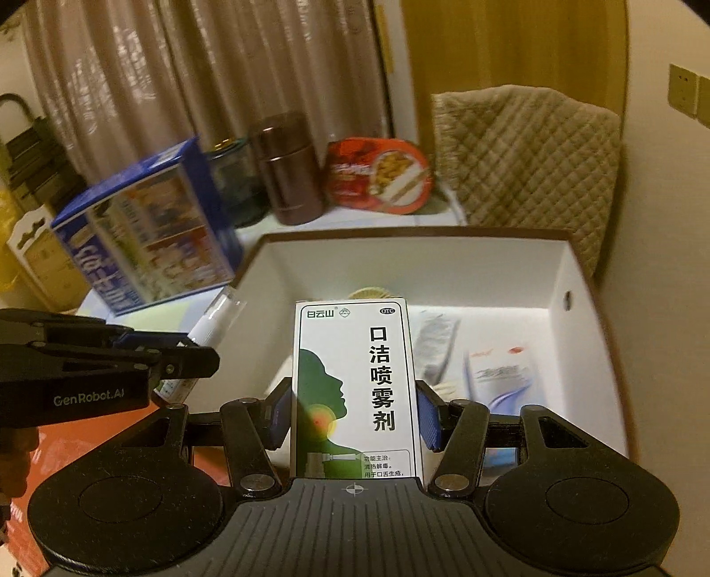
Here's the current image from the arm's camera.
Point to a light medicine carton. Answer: column 355, row 386
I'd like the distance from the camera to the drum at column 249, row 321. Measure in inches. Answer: I don't see any drum in this image.
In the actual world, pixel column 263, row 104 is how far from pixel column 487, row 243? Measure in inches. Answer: Looks like 53.8 in.
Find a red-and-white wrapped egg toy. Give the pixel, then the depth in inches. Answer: I can't spot any red-and-white wrapped egg toy.
